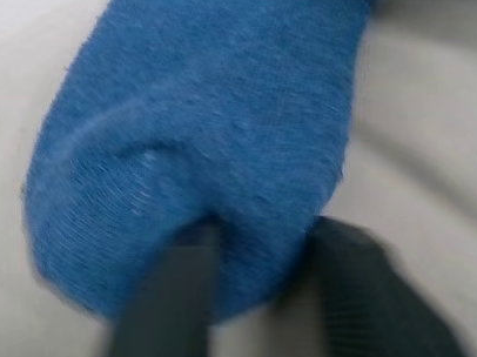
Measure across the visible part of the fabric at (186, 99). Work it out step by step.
Real span ≈ 7.7 cm
Endpoints: (68, 71), (347, 138)
Span in pixels = sqrt((347 - 68)^2 + (138 - 71)^2) = 287 px
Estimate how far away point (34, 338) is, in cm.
9.6
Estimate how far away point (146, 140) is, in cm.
9.9
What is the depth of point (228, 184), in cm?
9.4
